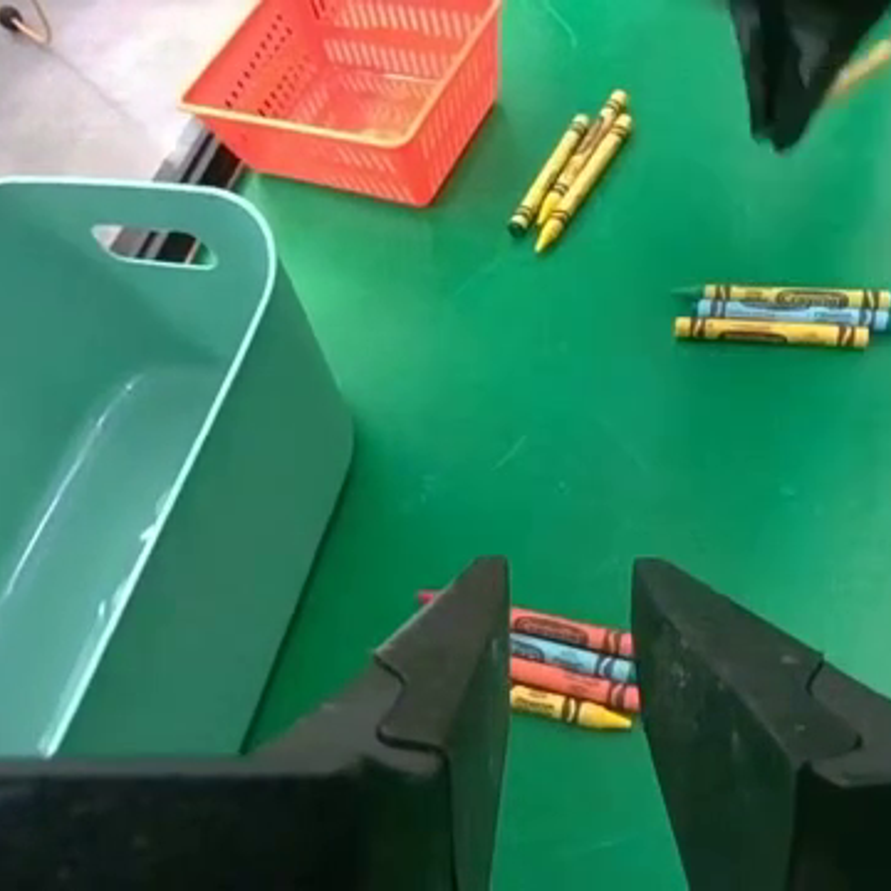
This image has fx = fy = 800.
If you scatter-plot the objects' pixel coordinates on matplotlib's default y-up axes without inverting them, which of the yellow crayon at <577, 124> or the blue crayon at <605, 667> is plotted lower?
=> the yellow crayon
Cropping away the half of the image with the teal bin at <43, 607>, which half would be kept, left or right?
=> right
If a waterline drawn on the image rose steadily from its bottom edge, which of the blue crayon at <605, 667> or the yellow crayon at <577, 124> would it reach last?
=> the yellow crayon
